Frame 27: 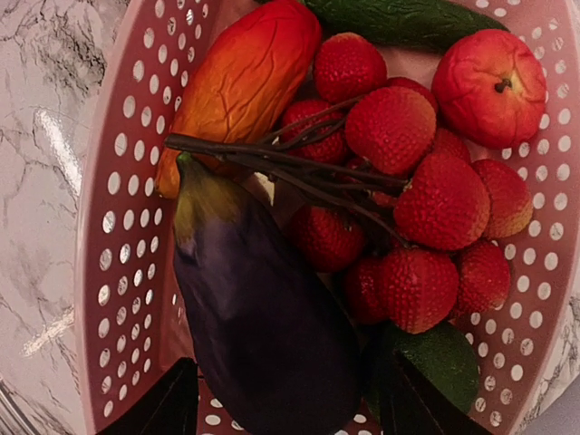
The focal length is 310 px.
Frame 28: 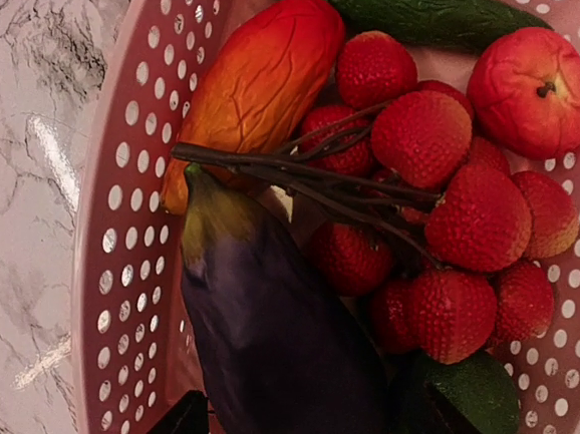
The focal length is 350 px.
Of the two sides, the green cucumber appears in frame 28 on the right.
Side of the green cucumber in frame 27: right.
